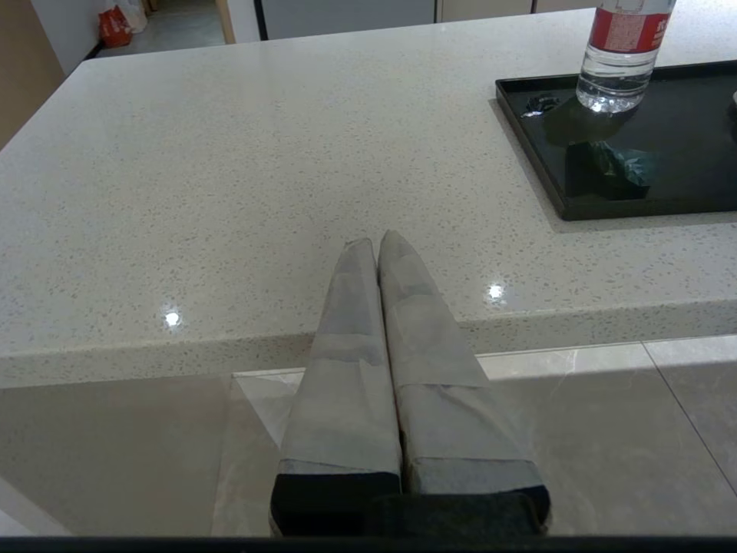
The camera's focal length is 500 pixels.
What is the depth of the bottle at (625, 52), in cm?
44.3
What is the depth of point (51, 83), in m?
2.526
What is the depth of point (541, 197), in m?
0.420
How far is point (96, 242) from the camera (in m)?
0.429
